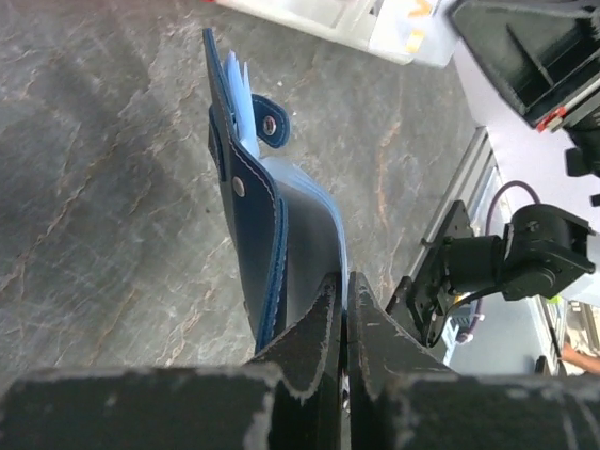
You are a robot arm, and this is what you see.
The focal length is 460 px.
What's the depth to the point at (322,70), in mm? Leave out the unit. 382
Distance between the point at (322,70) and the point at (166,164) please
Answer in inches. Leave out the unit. 7.1
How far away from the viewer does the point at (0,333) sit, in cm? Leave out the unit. 19.3
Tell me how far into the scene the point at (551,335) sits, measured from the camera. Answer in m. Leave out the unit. 0.926
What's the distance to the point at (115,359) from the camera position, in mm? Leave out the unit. 226
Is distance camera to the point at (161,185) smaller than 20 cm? Nope
